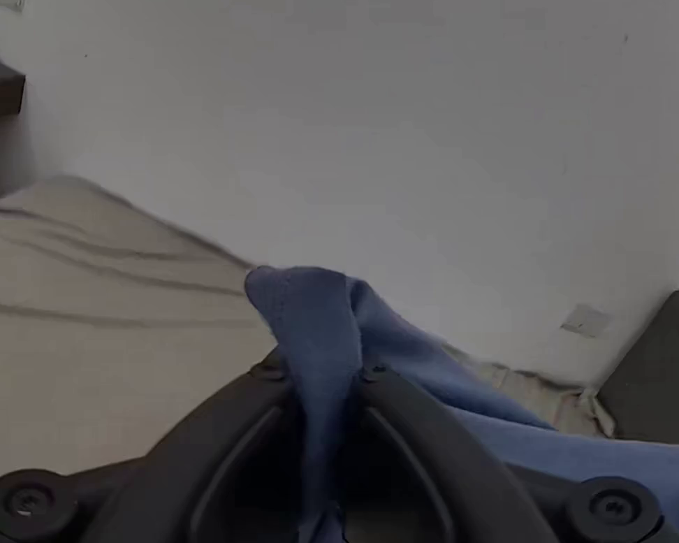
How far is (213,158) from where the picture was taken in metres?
0.995

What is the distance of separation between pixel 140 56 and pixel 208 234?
1.788 feet

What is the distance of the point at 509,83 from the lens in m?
0.822

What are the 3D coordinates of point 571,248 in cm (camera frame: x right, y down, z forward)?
(65.4, -3.5, 101.2)

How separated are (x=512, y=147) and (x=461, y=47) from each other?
0.916 ft

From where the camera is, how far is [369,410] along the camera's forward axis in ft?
0.299

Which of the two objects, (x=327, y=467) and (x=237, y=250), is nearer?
(x=327, y=467)

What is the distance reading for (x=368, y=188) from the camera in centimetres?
98.8

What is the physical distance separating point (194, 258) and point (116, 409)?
19.95 inches

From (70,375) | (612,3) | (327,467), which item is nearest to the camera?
(327,467)

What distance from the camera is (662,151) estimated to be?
0.846 metres

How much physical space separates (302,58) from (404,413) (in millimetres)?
933

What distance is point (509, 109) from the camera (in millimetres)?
852

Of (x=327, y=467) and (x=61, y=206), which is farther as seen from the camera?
(x=61, y=206)

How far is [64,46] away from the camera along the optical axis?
0.863 metres

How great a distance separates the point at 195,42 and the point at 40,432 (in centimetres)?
92.2

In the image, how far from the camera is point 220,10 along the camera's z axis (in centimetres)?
79.9

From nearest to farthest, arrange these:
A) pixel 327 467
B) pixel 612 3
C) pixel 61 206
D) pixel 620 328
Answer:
pixel 327 467, pixel 612 3, pixel 61 206, pixel 620 328

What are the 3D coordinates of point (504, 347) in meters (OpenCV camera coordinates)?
(0.517, 0.259, 1.197)

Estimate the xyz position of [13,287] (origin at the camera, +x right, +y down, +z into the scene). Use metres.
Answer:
(-0.647, 0.073, 0.630)

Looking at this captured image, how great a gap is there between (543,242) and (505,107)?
0.392m

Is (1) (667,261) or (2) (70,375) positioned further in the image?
(1) (667,261)

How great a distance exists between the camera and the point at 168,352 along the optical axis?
0.731 m
